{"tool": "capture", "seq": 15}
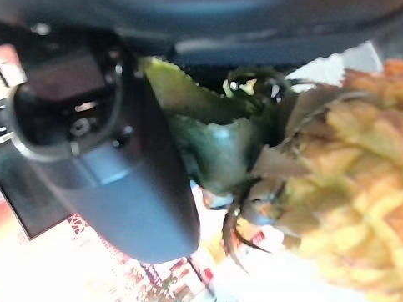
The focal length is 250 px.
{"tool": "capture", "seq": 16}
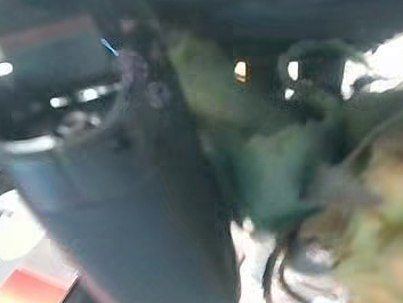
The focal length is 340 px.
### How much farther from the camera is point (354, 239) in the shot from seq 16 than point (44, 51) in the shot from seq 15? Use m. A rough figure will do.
0.03m

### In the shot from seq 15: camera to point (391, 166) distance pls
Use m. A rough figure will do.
roughly 0.08m

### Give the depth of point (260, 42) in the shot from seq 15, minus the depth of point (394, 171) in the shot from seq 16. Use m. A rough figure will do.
-0.02m

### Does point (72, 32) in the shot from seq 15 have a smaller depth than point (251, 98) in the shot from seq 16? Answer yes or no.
yes

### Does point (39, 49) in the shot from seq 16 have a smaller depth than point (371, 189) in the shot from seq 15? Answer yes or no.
yes

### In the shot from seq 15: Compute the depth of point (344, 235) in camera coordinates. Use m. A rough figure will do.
roughly 0.09m

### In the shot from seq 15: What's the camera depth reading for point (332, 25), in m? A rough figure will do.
roughly 0.06m

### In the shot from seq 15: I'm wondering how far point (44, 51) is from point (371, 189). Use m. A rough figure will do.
roughly 0.10m

